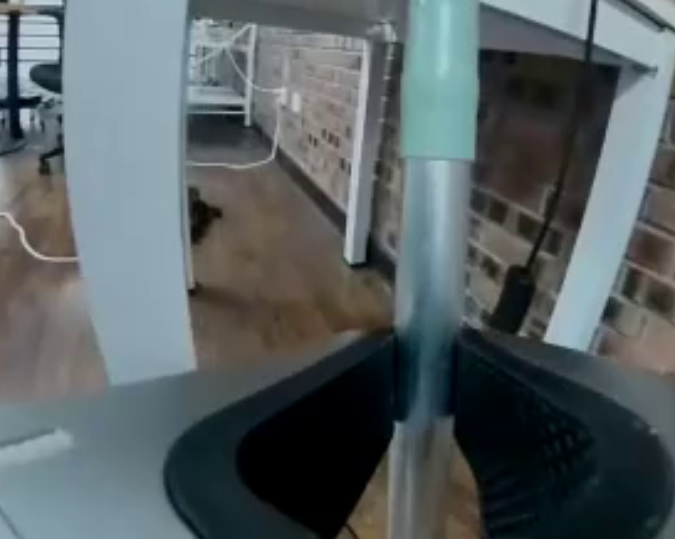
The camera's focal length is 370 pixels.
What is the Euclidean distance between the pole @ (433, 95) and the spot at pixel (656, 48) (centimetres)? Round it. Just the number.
40

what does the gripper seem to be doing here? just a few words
gripping a metal pole

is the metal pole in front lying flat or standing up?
it's upright between the black gripper fingers.

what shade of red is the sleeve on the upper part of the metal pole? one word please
green

